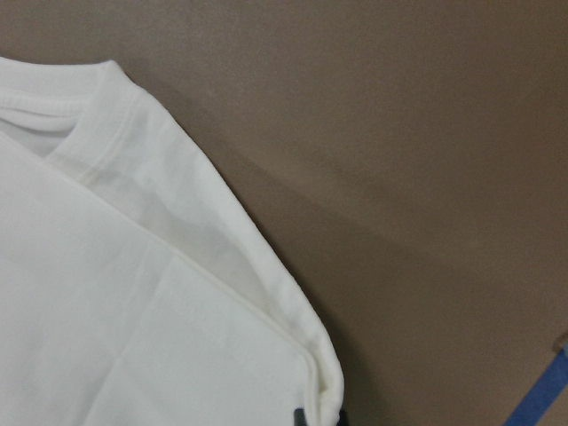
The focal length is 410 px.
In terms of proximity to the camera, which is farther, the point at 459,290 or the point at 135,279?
the point at 135,279

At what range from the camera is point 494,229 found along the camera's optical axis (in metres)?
0.178

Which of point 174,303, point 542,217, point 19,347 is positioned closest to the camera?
point 542,217

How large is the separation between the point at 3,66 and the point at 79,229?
9.9cm

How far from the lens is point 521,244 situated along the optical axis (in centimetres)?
17.6

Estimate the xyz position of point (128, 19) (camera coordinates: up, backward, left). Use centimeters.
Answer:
(9.9, -21.2, 8.1)

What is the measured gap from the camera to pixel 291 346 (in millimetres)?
165

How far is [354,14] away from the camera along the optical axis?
0.191 meters

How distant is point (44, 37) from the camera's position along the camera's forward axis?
0.717 ft

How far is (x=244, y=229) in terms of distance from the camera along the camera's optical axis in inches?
7.57

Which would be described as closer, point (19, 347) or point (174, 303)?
point (174, 303)

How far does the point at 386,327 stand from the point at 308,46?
13.6cm

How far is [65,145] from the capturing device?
0.702ft

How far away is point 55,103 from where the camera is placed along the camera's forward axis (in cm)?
21.4

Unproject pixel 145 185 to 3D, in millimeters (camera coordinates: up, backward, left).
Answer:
(14, -208, 71)

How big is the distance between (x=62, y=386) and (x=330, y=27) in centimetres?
22.4

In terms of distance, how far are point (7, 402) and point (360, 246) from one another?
204mm

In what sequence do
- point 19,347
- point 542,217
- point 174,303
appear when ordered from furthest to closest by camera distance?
point 19,347
point 174,303
point 542,217

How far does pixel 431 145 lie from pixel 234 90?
97mm

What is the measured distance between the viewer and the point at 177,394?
0.631 feet

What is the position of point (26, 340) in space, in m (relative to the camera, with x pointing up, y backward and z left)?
(-0.068, -0.217, 0.138)

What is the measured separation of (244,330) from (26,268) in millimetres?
129

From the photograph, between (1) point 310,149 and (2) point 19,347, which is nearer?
(1) point 310,149
